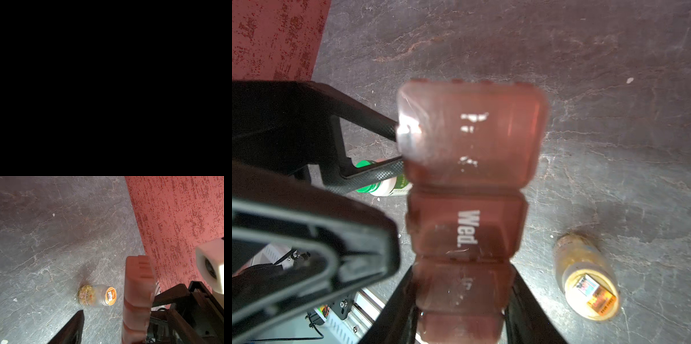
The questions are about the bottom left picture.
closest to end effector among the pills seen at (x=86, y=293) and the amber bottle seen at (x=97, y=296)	the amber bottle
